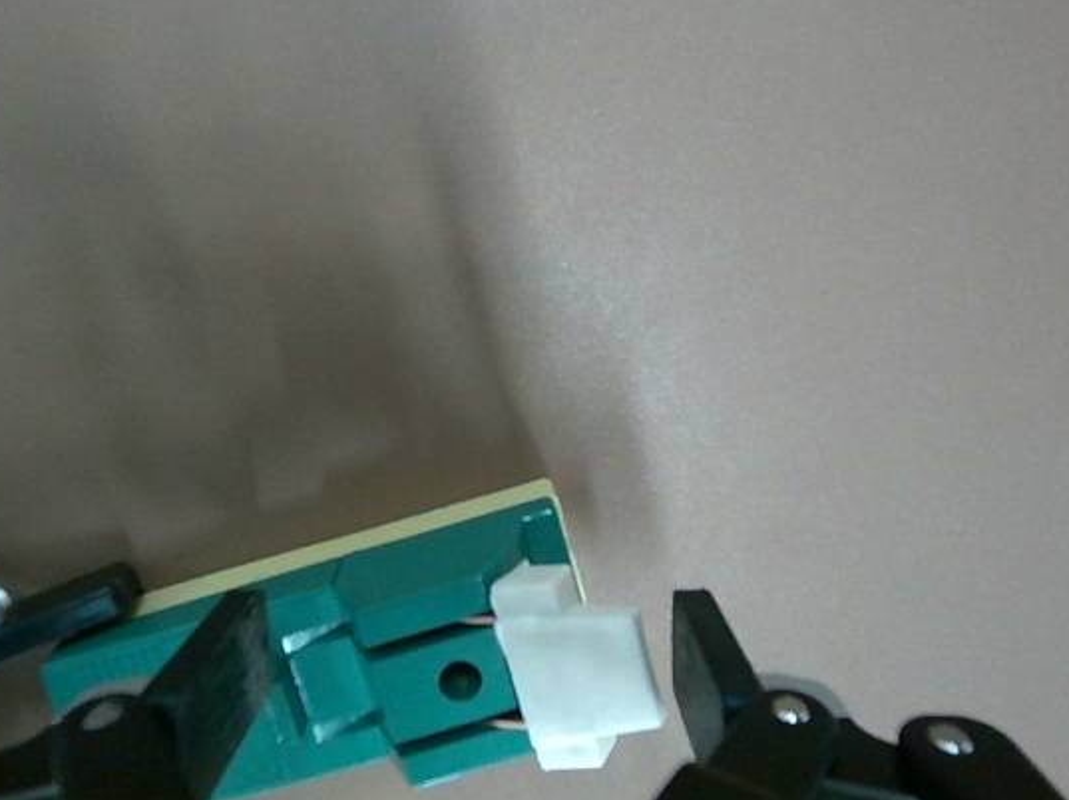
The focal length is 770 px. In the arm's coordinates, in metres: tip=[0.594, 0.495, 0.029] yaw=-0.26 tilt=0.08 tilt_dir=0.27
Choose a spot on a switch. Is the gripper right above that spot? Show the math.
Switch: pixel (375, 631)
Spot straight below the gripper: (467, 625)
Gap right in the picture: about -0.019 m
Gap up in the picture: about 0.004 m
Picture right, in the arm's axes = (cos(yaw), sin(yaw)) = (cos(-0.26), sin(-0.26)) = (0.966, -0.257)
Picture up, in the arm's axes = (-sin(yaw), cos(yaw)) = (0.257, 0.966)
Move = gap right * picture right + gap up * picture up = -0.019 * (0.966, -0.257) + 0.004 * (0.257, 0.966) = (-0.017, 0.009) m
New position = tip + move = (0.594, 0.495) + (-0.017, 0.009) = (0.577, 0.504) m
Length of the move = sqrt((-0.017)^2 + 0.009^2) = 0.019 m
Lined up (within 0.02 m)? 0.019 < 0.02, so yes
